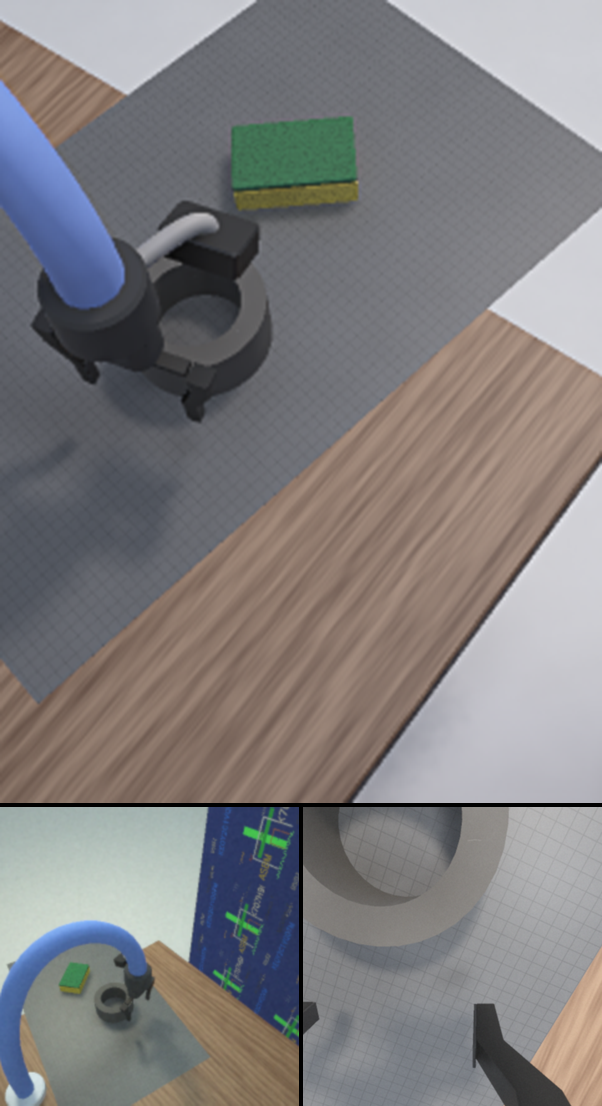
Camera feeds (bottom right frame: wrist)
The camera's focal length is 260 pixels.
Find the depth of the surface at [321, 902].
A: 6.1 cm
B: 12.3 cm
B
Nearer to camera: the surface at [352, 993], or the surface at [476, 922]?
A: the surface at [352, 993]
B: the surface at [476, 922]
B
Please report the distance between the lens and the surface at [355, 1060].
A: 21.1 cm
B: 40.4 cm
A
